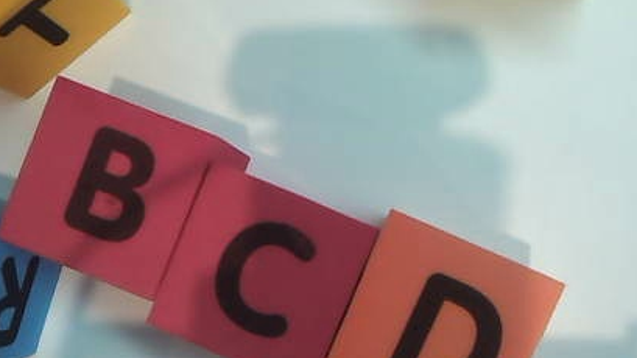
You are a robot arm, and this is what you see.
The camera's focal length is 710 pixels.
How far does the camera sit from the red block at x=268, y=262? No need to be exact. It's about 20 cm away.
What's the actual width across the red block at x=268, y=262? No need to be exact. It's about 5 cm across.
